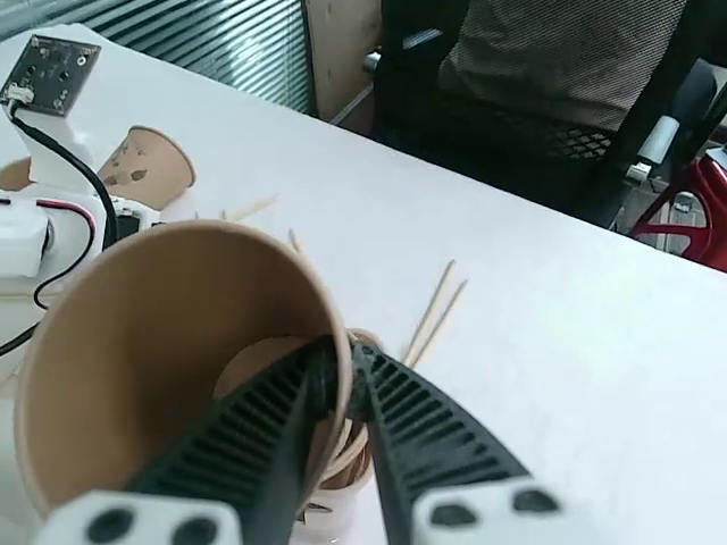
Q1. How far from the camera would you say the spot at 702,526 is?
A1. 35.4 cm from the camera.

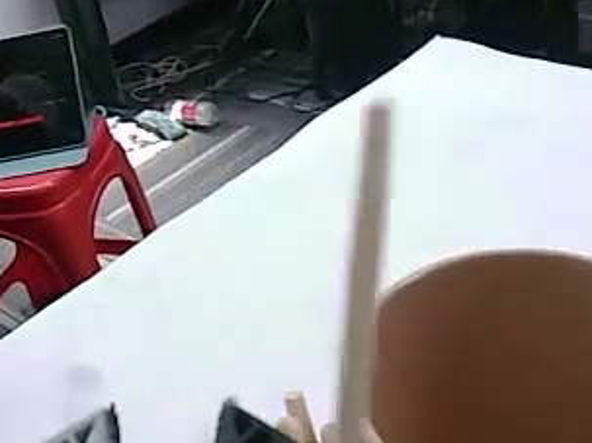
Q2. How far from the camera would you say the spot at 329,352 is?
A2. 45.3 cm from the camera.

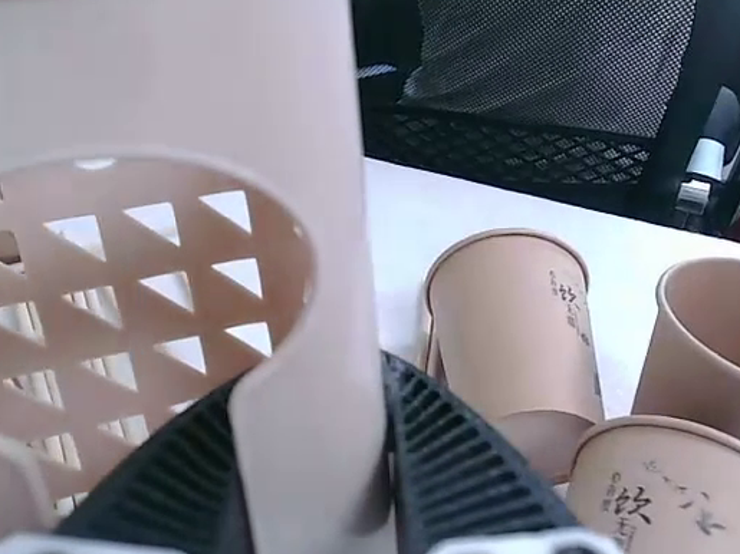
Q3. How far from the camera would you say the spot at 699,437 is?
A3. 19.7 cm from the camera.

